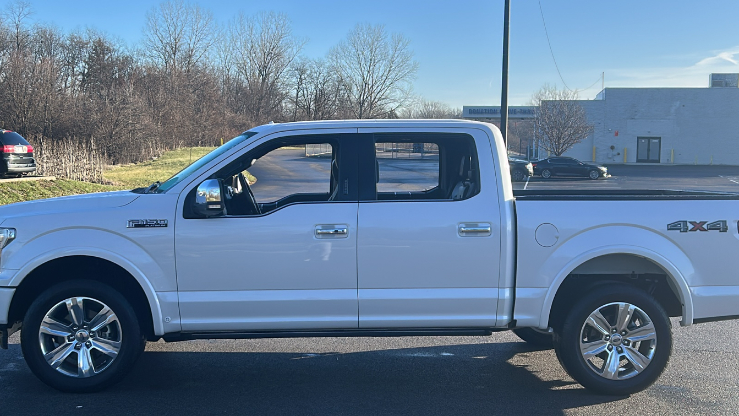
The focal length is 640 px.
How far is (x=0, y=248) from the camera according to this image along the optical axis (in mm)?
4753

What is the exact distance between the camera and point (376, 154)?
16.6 feet

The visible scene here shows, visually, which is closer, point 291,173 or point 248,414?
point 248,414

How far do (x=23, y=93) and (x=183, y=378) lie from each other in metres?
34.2

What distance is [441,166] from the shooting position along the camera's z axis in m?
5.72

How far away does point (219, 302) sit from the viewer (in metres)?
4.78

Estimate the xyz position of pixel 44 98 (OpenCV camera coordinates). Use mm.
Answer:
(-17771, -5953, 34357)

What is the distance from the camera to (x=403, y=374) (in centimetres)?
542

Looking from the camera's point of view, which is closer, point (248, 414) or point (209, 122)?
point (248, 414)

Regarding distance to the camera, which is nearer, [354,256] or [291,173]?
[354,256]

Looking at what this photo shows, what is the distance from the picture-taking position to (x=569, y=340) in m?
4.93

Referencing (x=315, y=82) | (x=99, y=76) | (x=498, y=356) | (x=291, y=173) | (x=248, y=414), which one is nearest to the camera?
(x=248, y=414)

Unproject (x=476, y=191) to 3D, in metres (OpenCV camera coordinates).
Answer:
(0.82, -0.13, 4.95)

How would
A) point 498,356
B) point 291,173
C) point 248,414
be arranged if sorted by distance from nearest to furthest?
point 248,414 → point 498,356 → point 291,173

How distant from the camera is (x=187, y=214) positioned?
4.75 metres

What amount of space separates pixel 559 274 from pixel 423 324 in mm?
1097

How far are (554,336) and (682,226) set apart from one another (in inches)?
50.5

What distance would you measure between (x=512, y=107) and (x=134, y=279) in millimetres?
58155

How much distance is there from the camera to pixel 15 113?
34.0 meters

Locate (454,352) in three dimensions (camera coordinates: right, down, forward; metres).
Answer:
(0.80, 1.37, 6.08)

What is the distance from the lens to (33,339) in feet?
15.5

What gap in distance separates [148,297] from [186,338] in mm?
445

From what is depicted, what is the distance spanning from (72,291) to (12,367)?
1313mm
